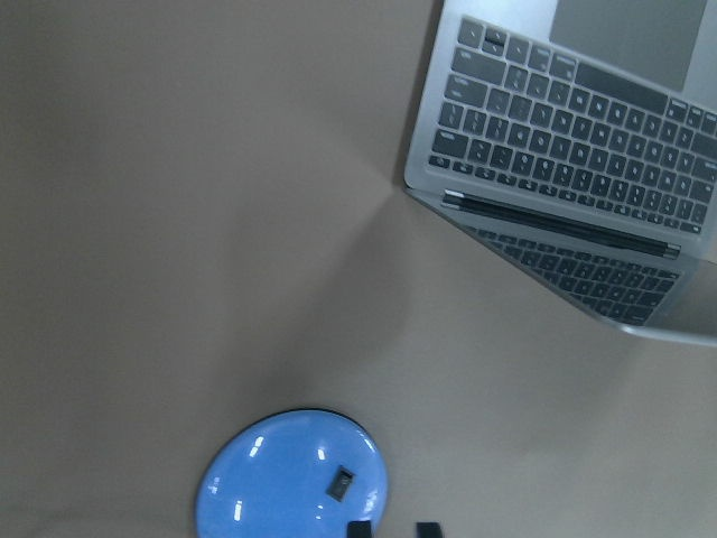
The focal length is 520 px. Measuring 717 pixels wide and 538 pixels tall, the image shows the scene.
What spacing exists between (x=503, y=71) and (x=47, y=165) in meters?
0.301

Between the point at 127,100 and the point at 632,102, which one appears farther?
the point at 632,102

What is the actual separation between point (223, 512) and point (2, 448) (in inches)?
5.71

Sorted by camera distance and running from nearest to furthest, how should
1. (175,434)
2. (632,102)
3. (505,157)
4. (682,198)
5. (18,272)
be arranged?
1. (18,272)
2. (175,434)
3. (505,157)
4. (632,102)
5. (682,198)

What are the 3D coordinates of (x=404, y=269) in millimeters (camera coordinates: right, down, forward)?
(34, -2, 384)

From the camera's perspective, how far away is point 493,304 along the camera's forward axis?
1.363 feet

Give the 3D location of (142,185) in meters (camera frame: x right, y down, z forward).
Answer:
(-0.131, -0.053, 0.317)

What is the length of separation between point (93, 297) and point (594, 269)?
0.288 meters

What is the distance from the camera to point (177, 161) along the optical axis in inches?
12.61

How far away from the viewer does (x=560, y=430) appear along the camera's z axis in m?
0.465

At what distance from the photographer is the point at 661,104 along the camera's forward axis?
1.376 feet

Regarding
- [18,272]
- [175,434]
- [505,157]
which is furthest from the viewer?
[505,157]

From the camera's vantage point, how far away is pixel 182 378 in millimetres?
348

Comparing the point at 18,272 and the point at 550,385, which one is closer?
the point at 18,272

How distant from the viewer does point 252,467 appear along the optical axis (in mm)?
364

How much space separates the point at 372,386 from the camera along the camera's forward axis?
39.5 cm

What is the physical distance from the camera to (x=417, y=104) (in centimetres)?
36.1

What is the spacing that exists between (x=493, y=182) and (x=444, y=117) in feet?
0.203

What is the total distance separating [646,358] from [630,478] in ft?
0.406

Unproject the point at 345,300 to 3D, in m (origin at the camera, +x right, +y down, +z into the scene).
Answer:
(-0.010, 0.021, 0.374)

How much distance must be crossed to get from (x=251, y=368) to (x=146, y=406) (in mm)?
72

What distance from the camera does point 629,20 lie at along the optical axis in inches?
15.57
